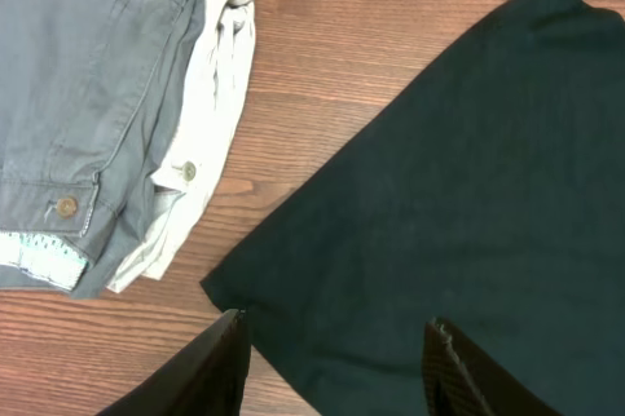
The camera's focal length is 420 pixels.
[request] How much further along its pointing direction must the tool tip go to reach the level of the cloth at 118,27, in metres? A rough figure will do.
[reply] 0.25 m.
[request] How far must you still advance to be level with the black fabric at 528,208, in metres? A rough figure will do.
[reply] 0.28 m from the fingertips.
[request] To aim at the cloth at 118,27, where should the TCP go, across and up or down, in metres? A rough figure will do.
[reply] Shift 0.16 m left and 0.04 m up.
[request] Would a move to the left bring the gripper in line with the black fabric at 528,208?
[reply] no
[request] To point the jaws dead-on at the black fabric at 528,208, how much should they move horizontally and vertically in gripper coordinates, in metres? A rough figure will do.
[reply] You'd move 0.18 m right and 0.13 m down.
